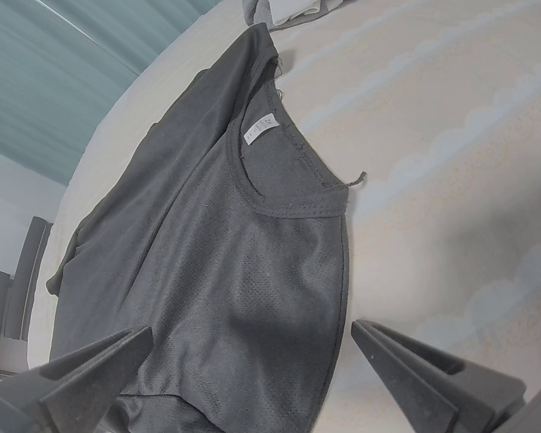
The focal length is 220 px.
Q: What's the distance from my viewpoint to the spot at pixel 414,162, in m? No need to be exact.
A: 0.11 meters.
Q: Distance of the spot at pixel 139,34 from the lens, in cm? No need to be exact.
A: 97 centimeters.
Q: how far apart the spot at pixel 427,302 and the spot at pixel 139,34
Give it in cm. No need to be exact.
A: 172 centimeters.
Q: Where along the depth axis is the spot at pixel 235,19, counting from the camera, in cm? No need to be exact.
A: 40 centimeters.
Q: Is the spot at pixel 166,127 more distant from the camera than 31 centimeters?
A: No.
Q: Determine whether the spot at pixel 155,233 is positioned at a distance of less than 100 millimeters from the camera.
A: No.
